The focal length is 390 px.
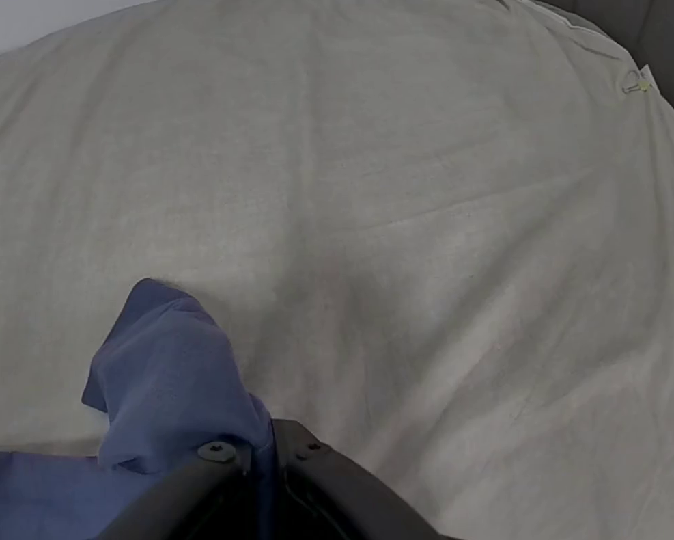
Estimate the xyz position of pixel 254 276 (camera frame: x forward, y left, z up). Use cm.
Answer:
(26.0, 5.6, -0.5)

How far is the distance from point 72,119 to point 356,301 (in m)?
0.397

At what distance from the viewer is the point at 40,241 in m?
0.268

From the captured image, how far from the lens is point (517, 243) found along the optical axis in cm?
27.7

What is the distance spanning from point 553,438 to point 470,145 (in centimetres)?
24.8

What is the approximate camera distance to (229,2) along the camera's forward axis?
55.9cm

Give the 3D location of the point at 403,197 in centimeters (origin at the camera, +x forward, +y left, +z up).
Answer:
(29.9, -5.3, 5.6)

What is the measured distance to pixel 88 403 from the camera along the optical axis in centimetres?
20.2

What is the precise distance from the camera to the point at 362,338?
240 millimetres

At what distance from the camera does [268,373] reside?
22.6cm

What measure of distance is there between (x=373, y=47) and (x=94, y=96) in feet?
1.182

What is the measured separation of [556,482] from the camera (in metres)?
0.197

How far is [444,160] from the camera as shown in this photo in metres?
0.321

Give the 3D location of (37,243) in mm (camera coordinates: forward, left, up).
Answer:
(267, 257, 22)

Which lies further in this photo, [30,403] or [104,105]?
[104,105]

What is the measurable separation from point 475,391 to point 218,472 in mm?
187

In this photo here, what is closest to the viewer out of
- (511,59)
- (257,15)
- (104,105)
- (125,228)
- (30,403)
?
(30,403)

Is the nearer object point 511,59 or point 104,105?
point 104,105

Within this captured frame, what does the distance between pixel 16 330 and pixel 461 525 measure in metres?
0.333

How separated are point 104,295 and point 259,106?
23.8cm

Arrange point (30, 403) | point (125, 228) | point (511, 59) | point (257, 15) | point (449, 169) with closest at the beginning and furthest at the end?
1. point (30, 403)
2. point (125, 228)
3. point (449, 169)
4. point (511, 59)
5. point (257, 15)

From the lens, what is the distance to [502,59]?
1.395 ft

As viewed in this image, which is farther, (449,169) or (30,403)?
(449,169)
